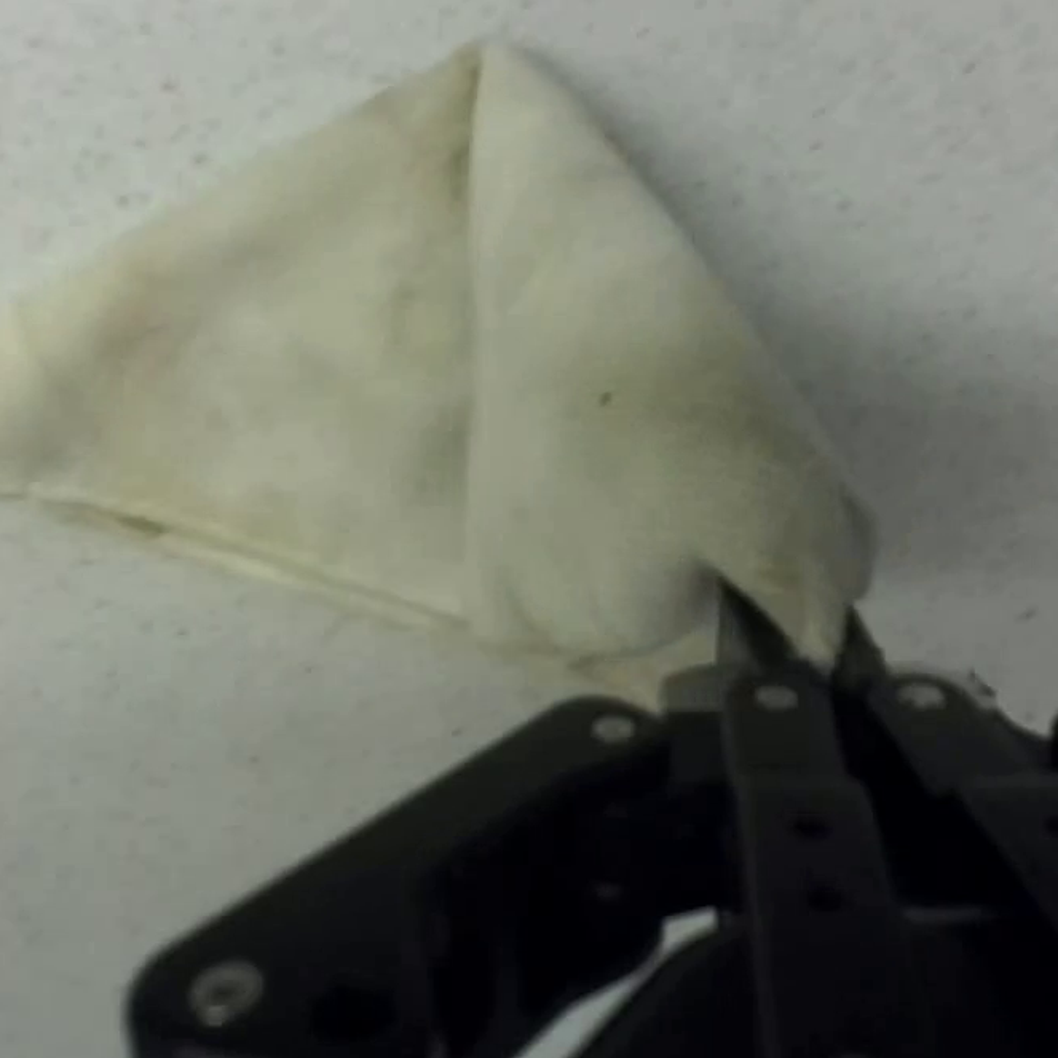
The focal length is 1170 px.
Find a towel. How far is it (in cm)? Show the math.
Location: (283, 351)
Opposite edges: (301, 585), (440, 61)
Span in the image = sqrt((440 - 301)^2 + (585 - 61)^2) = 542 px
True span ≈ 14.0 cm
Distance from the camera = focal length * true span / span in the image = 1170 * 14.0 / 542 = 30.2 cm
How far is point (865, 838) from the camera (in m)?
0.096
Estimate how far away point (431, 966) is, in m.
0.094
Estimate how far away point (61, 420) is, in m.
0.291
